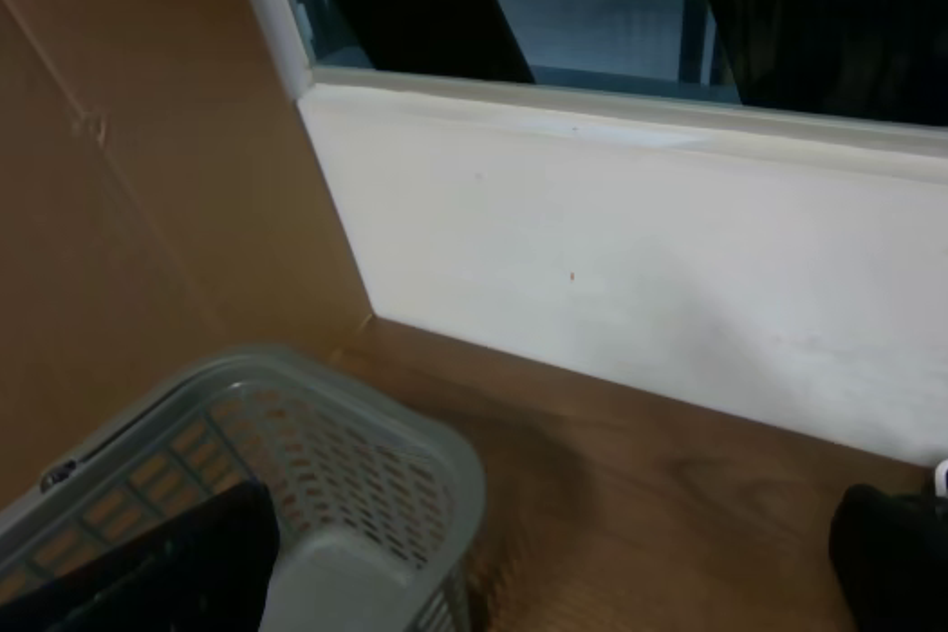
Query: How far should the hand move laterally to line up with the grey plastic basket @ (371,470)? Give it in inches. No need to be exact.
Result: Left by 6 in.
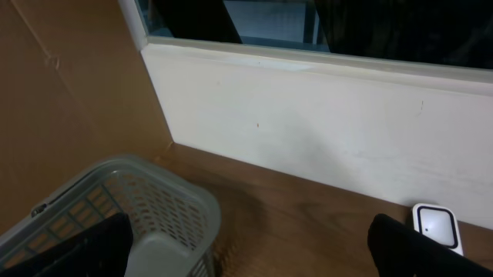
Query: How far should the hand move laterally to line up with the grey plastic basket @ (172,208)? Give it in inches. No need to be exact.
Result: Left by 6 in.
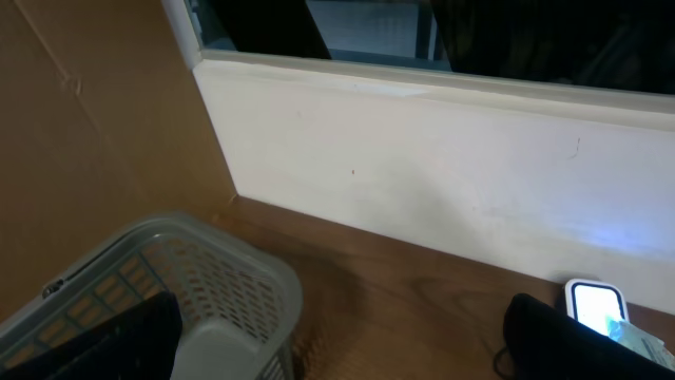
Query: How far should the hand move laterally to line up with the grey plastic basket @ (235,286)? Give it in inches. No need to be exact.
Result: Left by 6 in.
